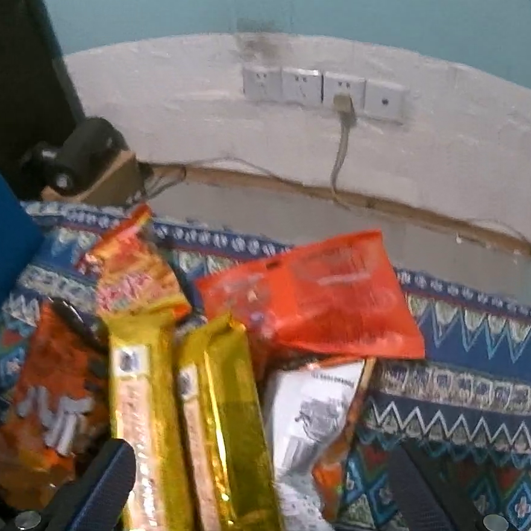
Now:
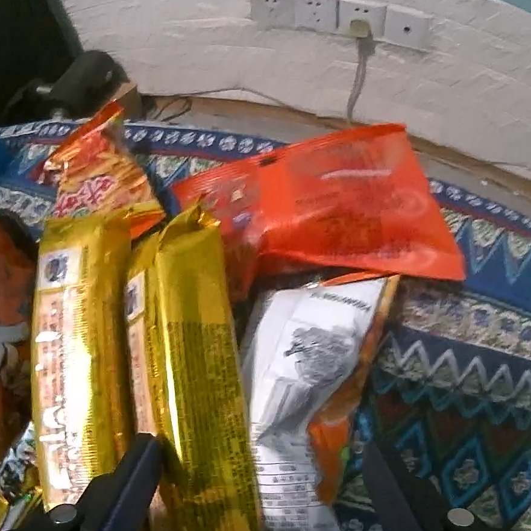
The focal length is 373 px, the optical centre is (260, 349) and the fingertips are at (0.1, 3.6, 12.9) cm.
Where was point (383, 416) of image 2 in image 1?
[367, 460]
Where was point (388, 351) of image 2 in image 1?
[369, 411]
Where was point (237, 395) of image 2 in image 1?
[264, 450]
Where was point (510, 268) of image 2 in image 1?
[466, 339]
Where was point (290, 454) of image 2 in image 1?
[302, 488]
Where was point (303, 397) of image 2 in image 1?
[309, 450]
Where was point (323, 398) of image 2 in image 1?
[322, 449]
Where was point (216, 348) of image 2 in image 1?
[249, 419]
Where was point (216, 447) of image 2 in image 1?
[253, 485]
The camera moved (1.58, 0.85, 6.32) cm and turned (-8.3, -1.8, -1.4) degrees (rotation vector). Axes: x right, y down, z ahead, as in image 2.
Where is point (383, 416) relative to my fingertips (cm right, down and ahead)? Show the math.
Same point in image 1: (367, 460)
Lens distortion: small
With the camera's turn undone = (367, 460) rotated by (8.3, 1.8, 1.4) degrees = (374, 407)
Disparity in x = 374 - 383 = -9 px, too small to triangulate
Estimated depth ≈ 18.8 cm
Right of the camera ≈ 6.5 cm
Down from the camera ≈ 3.6 cm
Offset = (right, down, depth) - fingertips = (6.5, 3.6, 18.8) - (0.1, 3.6, 12.9) = (6.4, 0.0, 5.9) cm
Would the fingertips close on that exact spot? no
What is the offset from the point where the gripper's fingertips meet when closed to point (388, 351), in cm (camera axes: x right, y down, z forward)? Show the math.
Same point in image 1: (369, 411)
Lens distortion: small
With the camera's turn undone = (369, 411) rotated by (8.3, 1.8, 1.4) degrees = (379, 359)
Disparity in x = 379 - 388 = -9 px, too small to triangulate
Estimated depth ≈ 19.6 cm
Right of the camera ≈ 7.0 cm
Down from the camera ≈ 0.1 cm
Offset = (right, down, depth) - fingertips = (7.0, 0.1, 19.6) - (0.1, 3.6, 12.9) = (6.9, -3.5, 6.7) cm
Would the fingertips close on that exact spot? no
